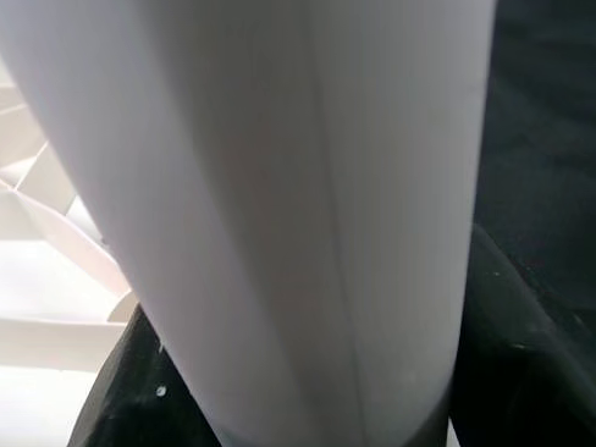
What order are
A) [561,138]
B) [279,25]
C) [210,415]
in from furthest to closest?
[561,138] > [210,415] > [279,25]

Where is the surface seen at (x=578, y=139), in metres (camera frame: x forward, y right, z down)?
(0.305, 0.170, -0.051)

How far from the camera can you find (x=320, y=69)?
44 millimetres

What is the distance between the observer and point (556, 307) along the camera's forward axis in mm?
64

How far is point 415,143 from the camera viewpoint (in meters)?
0.052

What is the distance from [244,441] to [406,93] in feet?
0.149

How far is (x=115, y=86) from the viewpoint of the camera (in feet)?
0.148

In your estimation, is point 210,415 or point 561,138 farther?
point 561,138

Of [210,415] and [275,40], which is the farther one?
[210,415]

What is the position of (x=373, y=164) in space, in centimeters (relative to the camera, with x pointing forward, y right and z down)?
(5.1, 0.8, -0.6)

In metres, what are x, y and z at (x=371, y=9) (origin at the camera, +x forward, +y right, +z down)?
(0.043, 0.006, -0.019)

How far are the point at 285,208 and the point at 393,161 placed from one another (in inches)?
0.48

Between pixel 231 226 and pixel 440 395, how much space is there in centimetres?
3.5

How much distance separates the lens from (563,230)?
0.789 feet

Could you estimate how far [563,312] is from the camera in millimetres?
63

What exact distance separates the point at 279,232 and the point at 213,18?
0.023m

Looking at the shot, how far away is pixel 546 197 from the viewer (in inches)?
10.20

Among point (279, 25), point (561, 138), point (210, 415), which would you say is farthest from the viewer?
point (561, 138)

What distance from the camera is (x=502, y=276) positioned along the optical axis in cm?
6.7

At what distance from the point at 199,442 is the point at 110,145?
39mm

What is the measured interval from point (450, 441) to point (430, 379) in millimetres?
17

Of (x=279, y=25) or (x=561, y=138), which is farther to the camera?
(x=561, y=138)

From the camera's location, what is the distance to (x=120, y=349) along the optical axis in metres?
0.067
